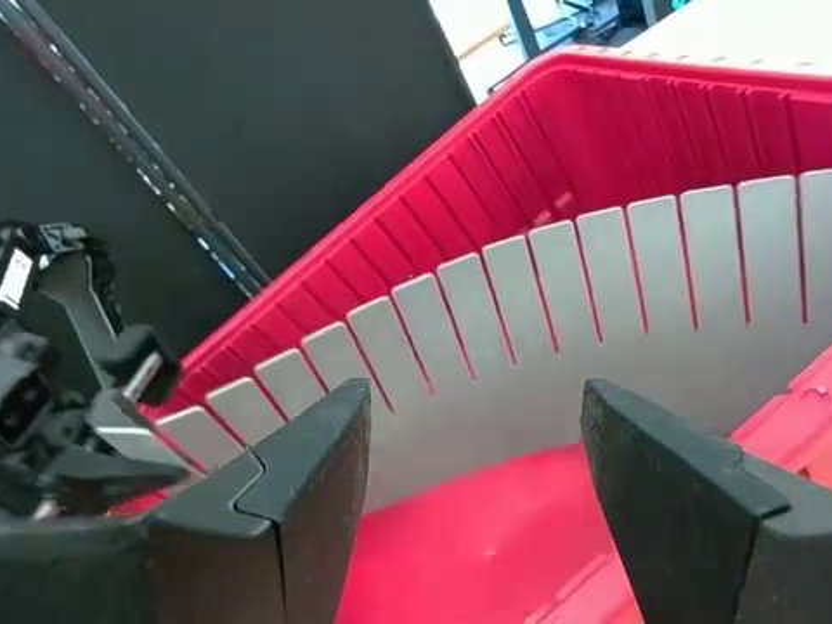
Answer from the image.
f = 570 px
Question: Quick one: is the panel slat at pixel <238, 401> leftward of the tool tip?
Answer: yes

Question: What is the projected distance from the fingertips to the panel slat at pixel <238, 401> along the approach direction in centimeters? Roughly is fine. Don't use digits.
Answer: twenty-three centimetres

